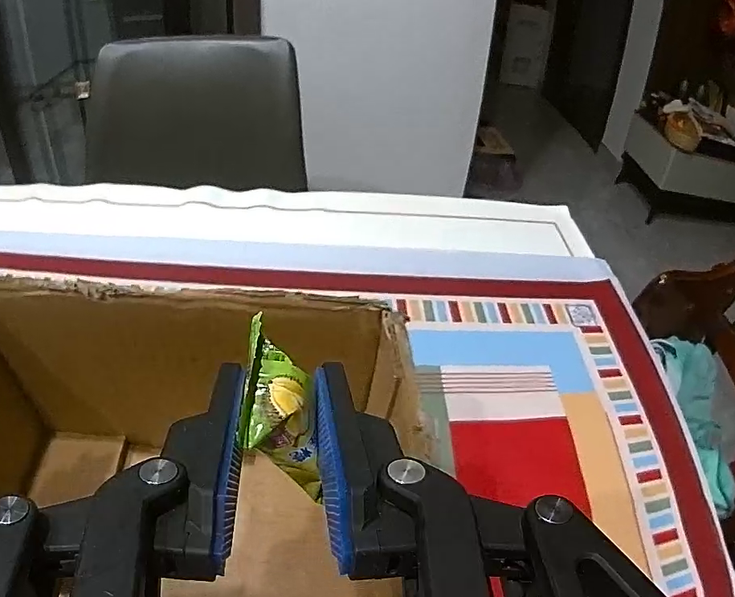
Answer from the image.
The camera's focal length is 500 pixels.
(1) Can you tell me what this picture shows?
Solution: A black gripper with blue pads holds a small green packet over an open cardboard box on a table with a colorful patterned cover, with a dark chair and a room behind it.
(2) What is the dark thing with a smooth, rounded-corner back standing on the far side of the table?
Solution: A chair
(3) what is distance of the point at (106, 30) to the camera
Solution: Around 44.3 inches.
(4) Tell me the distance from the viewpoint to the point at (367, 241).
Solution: The depth is 20.0 inches.
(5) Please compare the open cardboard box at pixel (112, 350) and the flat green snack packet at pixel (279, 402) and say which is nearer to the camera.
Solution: That's the flat green snack packet.
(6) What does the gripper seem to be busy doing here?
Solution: Moving a small packet into or out of a box
